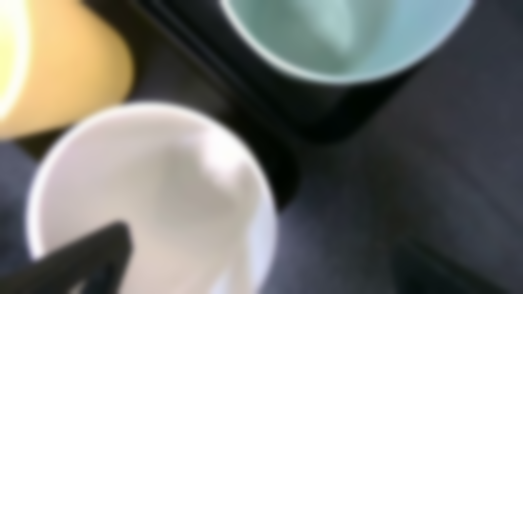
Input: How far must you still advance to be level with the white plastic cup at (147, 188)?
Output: 4.3 cm.
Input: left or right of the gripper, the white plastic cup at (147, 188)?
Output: Left.
